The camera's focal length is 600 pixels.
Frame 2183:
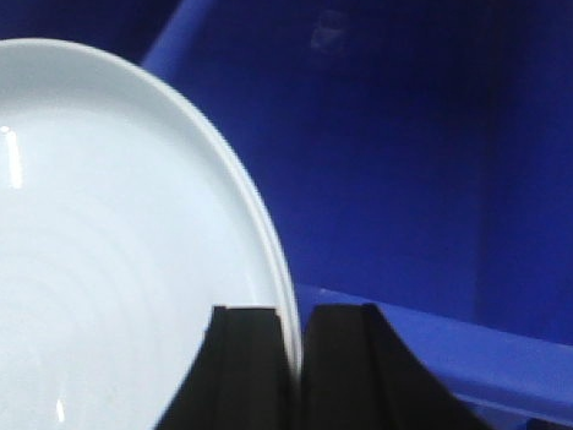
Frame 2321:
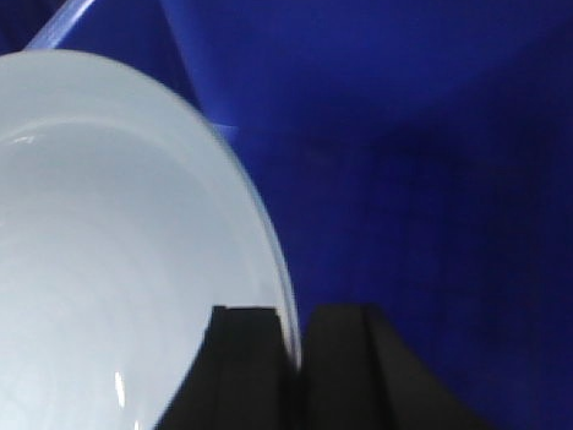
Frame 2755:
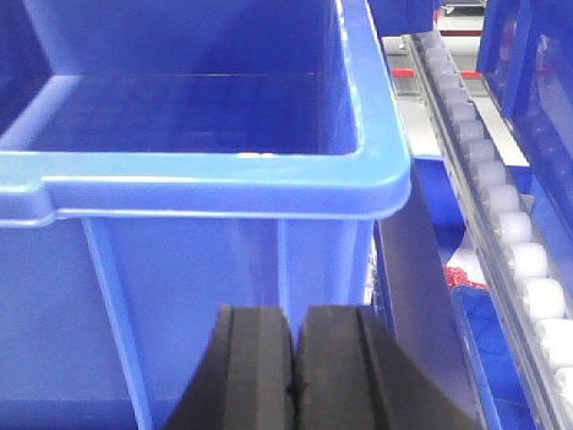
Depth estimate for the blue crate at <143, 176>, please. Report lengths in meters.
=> About 0.198 meters.
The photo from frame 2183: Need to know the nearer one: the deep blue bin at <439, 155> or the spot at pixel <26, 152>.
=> The spot at pixel <26, 152>.
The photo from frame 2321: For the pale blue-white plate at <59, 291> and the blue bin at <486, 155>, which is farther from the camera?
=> The blue bin.
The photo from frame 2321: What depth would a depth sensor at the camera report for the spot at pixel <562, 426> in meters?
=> About 0.351 meters.
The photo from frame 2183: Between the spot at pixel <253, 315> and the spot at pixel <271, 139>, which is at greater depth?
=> The spot at pixel <271, 139>.
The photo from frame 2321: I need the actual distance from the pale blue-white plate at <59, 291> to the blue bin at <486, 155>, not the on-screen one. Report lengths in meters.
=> About 0.420 meters.
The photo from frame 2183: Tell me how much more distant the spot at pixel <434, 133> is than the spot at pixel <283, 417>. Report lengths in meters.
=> About 0.377 meters.
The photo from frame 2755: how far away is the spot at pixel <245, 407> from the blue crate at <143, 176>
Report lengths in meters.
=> About 0.127 meters.
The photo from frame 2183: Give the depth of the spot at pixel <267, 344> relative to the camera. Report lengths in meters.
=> About 0.101 meters.
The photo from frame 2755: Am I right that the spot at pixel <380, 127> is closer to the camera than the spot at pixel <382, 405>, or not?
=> No.
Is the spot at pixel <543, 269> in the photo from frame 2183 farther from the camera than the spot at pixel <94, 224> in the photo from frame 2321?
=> Yes.
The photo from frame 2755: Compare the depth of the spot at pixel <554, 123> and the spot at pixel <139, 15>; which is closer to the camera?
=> The spot at pixel <554, 123>.
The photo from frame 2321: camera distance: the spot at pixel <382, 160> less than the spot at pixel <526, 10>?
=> No.
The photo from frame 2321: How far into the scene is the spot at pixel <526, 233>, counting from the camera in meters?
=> About 0.472 meters.
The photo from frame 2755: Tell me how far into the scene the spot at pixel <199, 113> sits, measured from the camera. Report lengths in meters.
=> About 0.587 meters.
